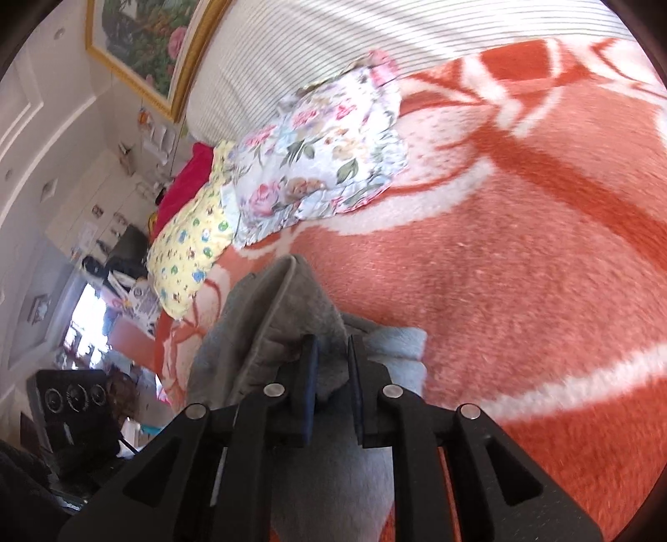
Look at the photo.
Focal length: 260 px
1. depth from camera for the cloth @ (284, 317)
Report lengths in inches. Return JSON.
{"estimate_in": 4.7}
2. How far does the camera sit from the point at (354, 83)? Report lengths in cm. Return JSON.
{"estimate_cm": 33.8}
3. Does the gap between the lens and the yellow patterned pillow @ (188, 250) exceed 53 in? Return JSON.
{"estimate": false}
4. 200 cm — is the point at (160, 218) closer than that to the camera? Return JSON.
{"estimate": true}
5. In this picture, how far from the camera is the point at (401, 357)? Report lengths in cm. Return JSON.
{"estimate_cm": 14.2}
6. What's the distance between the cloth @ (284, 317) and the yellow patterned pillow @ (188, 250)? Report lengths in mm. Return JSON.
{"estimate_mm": 579}
